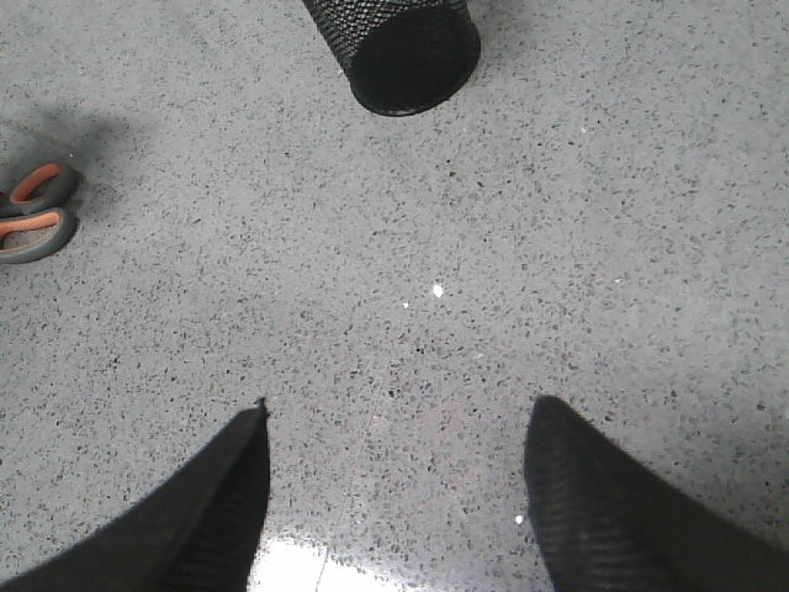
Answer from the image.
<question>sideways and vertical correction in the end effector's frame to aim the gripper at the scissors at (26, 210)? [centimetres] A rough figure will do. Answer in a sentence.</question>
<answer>The in-plane displacement from the gripper axis to the scissors at (26, 210) amounts to 25 cm left and 3 cm down.</answer>
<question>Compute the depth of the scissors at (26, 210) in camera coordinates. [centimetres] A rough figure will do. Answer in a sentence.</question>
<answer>The image puts the scissors at (26, 210) at a depth of 42 cm.</answer>
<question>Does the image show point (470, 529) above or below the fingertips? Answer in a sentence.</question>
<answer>Point (470, 529) appears below the fingertips in the image.</answer>
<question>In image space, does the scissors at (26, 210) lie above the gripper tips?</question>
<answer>Yes.</answer>
